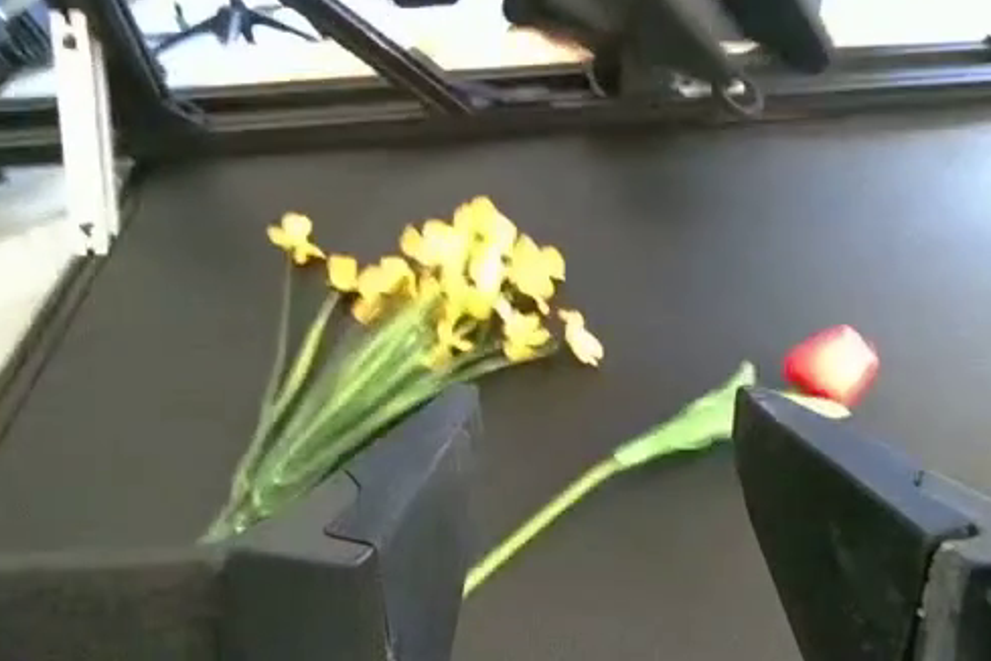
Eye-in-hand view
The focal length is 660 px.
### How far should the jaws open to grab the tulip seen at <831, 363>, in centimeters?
3.6 cm

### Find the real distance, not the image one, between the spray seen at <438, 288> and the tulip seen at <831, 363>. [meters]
0.192 m

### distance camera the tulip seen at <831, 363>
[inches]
11.6 in

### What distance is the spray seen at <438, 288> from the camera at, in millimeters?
335 mm

